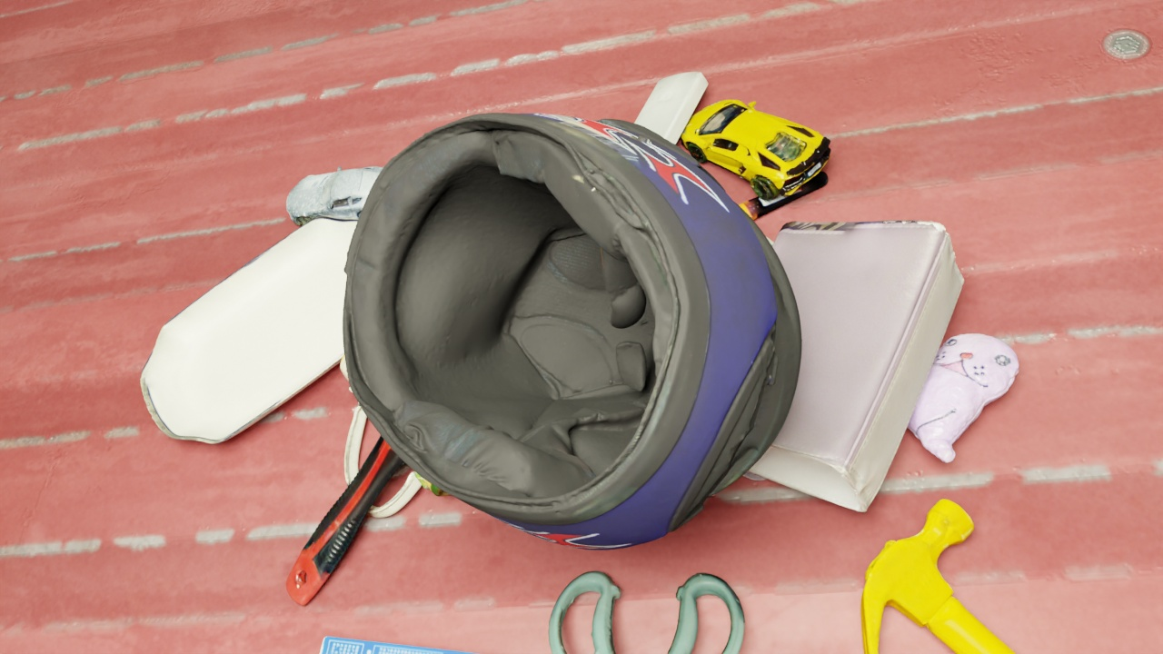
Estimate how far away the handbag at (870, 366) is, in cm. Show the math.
Edges: (872, 221), (842, 507)
Real size ≈ 21.4 cm
Size in pixels = √((872 − 842)² + (507 − 221)²) = 288 px
Focal length ≈ 830 px
Distance from the camera = focal length × real size ÷ size in pixels = 830 × 21.4 ÷ 288 = 61.7 cm
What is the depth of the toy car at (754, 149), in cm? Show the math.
Edges: (695, 113), (813, 178)
Real size ≈ 12.2 cm
Size in pixels = √((813 − 695)² + (178 − 113)²) = 135 px
Distance from the camera = focal length × real size ÷ size in pixels = 830 × 12.2 ÷ 135 = 75.0 cm
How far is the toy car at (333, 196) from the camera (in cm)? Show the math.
Edges: (290, 218), (381, 167)
Real size ≈ 10.6 cm
Size in pixels = √((381 − 290)² + (218 − 167)²) = 104 px
Distance from the camera = focal length × real size ÷ size in pixels = 830 × 10.6 ÷ 104 = 84.6 cm
